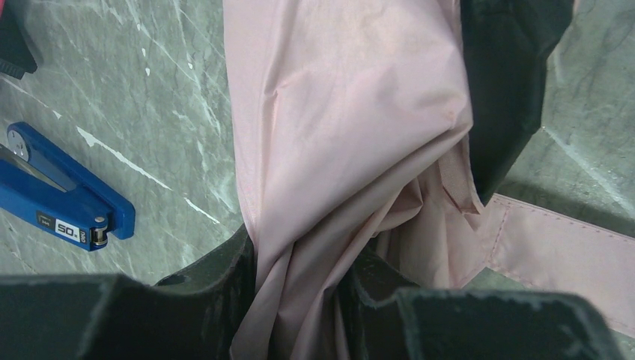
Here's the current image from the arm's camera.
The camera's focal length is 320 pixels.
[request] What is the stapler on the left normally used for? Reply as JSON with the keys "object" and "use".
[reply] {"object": "stapler", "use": "fastening sheets of paper together"}
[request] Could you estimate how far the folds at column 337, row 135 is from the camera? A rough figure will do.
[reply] The z-distance from the camera to the folds at column 337, row 135 is 73 millimetres.
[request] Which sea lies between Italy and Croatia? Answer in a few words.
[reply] The Adriatic Sea.
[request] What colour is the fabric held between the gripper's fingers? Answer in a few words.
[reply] Pale pink.
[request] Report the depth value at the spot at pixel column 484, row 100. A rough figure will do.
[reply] The spot at pixel column 484, row 100 has a depth from the camera of 76 millimetres.
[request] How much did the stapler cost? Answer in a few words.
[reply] Can't tell from the photo.
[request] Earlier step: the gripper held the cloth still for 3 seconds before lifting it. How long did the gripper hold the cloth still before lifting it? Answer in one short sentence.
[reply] It held the cloth still for 3 seconds.
